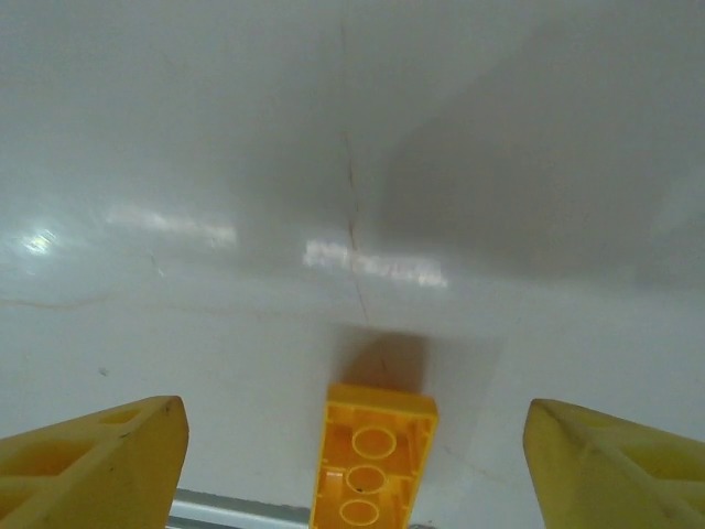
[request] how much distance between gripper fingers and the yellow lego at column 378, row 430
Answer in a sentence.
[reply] The distance from the fingertips to the yellow lego at column 378, row 430 is 1.5 inches.
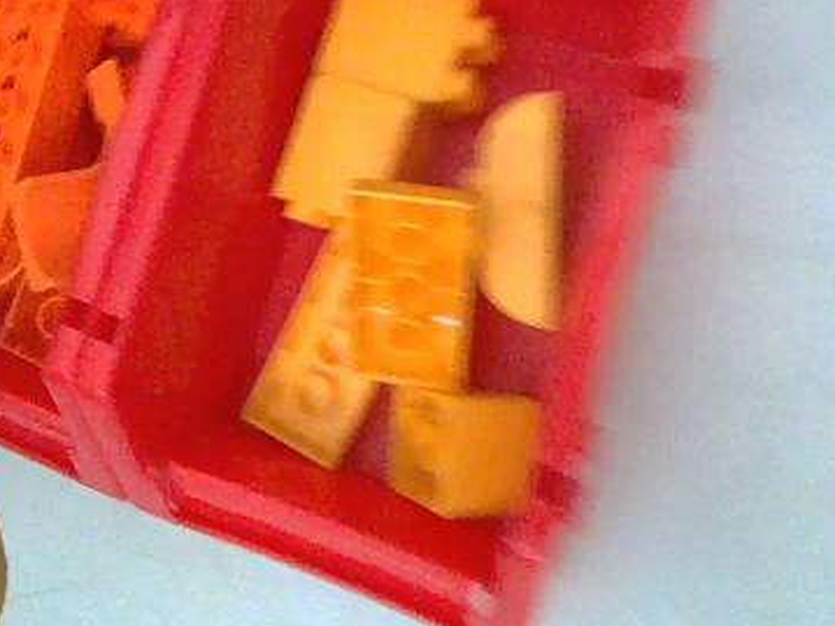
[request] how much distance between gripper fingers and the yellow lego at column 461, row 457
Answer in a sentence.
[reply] The distance from the fingertips to the yellow lego at column 461, row 457 is 6.1 inches.
